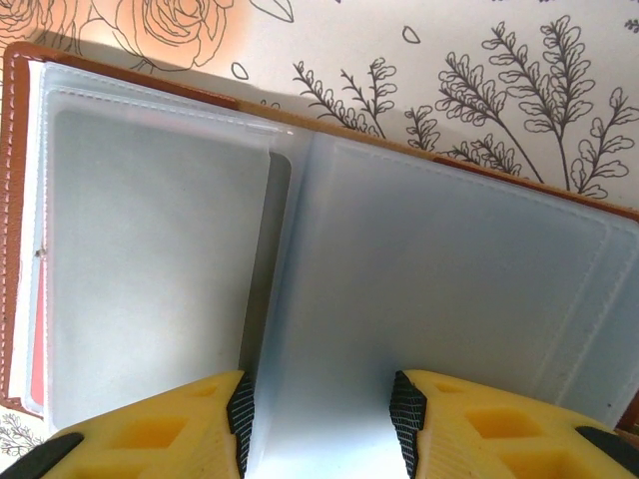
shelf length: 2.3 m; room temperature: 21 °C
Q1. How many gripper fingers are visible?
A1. Two gripper fingers are visible.

Q2. Please tell me the depth of the point at [37, 361] as seen from the camera.
A2. Approx. 10.5 cm

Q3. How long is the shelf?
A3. The shelf is 2.3 m long.

Q4. What distance separates point [80, 284] from the camera?
A4. Approx. 9.3 cm

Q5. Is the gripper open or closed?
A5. The gripper is open.

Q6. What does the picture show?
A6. A yellow gripper is over an open brown wallet-like holder with clear plastic sleeves, lying on a surface printed with flowers and leaves.

